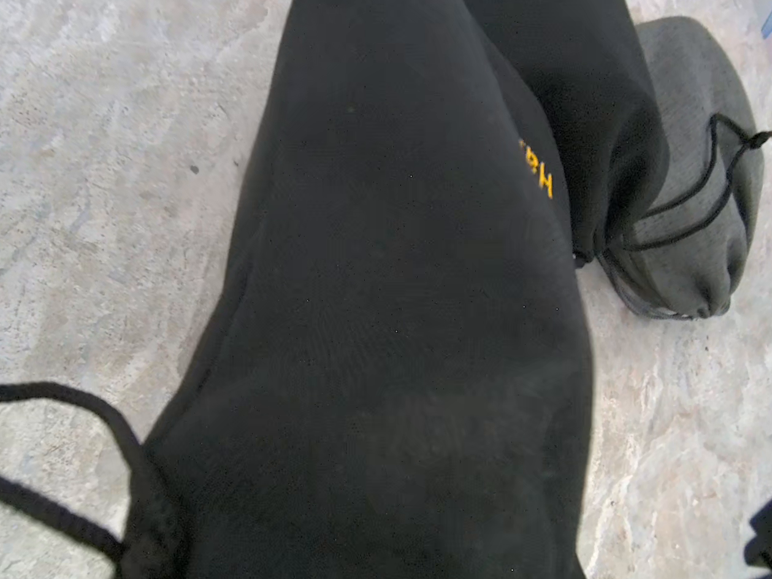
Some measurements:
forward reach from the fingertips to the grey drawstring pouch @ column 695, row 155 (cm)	25
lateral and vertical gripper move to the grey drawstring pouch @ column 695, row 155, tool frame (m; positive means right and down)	[0.26, -0.05]
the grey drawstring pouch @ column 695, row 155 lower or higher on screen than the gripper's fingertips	higher
